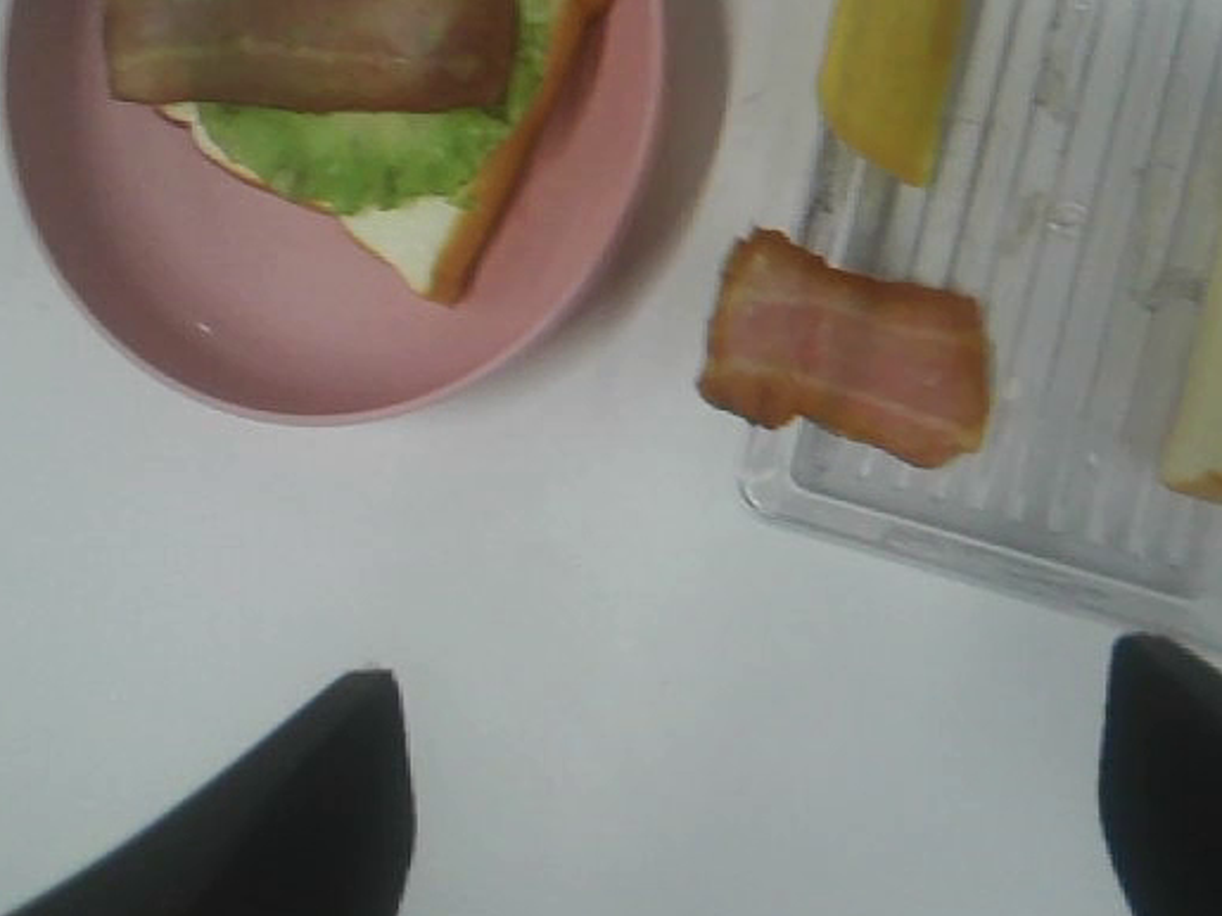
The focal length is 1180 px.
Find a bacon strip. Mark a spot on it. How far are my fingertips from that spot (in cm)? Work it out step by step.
Where the fingertips would meet: at (734, 736), depth ≈ 12.0 cm
Bacon strip: at (862, 354), depth ≈ 32.1 cm
Ahead = object depth − fingertip depth = 32.1 − 12.0 = 20.1 cm
Right of the fingertips ≈ 3.5 cm
Down from the fingertips ≈ -5.1 cm
Distance = √(ahead² + right² + down²) = √(20.1² + 3.5² + (-5.1)²) = 21.0 cm
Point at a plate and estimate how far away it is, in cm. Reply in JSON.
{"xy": [236, 293], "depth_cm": 37.1}
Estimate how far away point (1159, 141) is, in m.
0.33
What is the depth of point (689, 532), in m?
0.35
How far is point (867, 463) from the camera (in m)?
0.34
